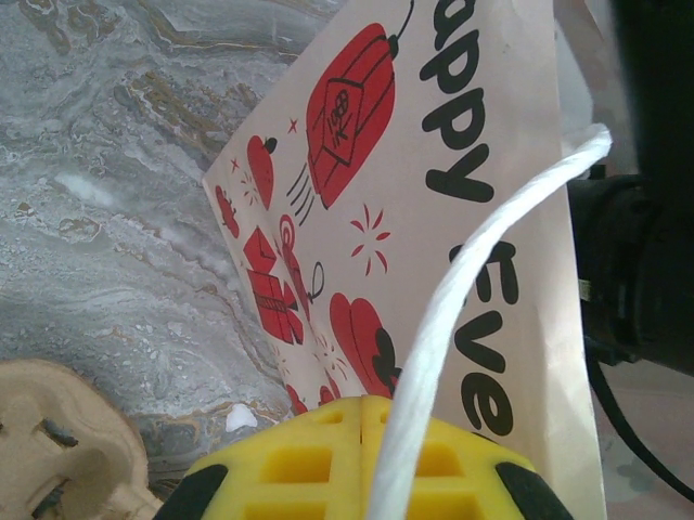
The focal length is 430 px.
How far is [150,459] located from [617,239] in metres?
0.28

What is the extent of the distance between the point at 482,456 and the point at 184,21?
0.36 meters

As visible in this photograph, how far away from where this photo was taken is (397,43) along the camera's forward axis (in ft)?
0.44

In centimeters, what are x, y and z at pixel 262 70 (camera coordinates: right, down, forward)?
(-7.3, -15.5, 34.5)

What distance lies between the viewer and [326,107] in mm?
174

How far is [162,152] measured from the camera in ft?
0.96

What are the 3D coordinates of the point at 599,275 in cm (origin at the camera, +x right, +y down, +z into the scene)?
(7.4, 0.5, 12.7)

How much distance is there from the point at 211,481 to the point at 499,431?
0.10m

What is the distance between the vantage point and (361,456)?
0.214 feet

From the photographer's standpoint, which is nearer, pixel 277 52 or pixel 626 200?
pixel 626 200

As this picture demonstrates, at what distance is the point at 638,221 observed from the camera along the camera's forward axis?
12.3 cm

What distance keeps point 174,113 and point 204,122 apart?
21 millimetres

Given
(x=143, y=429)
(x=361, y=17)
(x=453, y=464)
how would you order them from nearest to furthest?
(x=453, y=464)
(x=361, y=17)
(x=143, y=429)

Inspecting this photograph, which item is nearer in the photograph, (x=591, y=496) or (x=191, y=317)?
(x=591, y=496)

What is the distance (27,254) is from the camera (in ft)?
0.81

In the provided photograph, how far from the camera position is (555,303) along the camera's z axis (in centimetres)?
10.5

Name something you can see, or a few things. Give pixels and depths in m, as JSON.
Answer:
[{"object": "paper bag", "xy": [368, 163], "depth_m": 0.156}]

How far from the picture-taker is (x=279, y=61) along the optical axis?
35.4 centimetres
